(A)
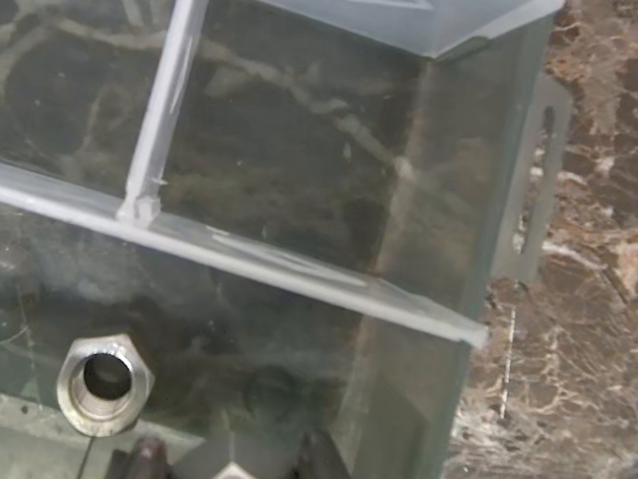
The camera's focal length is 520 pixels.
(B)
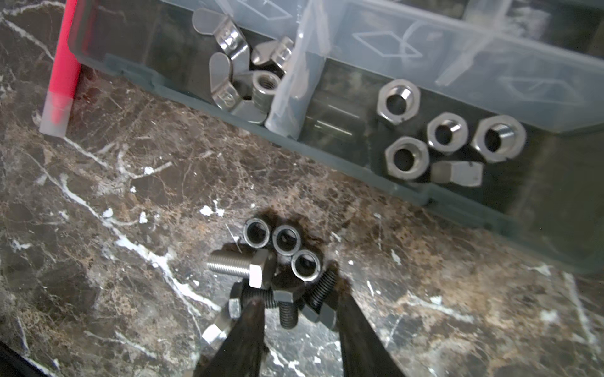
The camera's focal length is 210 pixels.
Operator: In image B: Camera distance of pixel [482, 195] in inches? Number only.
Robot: 5.2
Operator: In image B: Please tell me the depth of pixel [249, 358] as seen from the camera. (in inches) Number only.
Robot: 2.8
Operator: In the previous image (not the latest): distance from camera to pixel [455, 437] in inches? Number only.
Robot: 6.9
